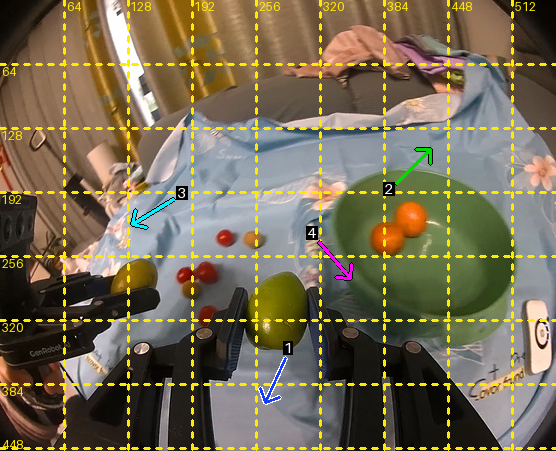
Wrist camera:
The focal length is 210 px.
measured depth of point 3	45.0 cm
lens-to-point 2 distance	36.5 cm
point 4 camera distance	15.6 cm
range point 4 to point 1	14.0 cm
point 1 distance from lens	15.5 cm
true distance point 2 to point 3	74.0 cm
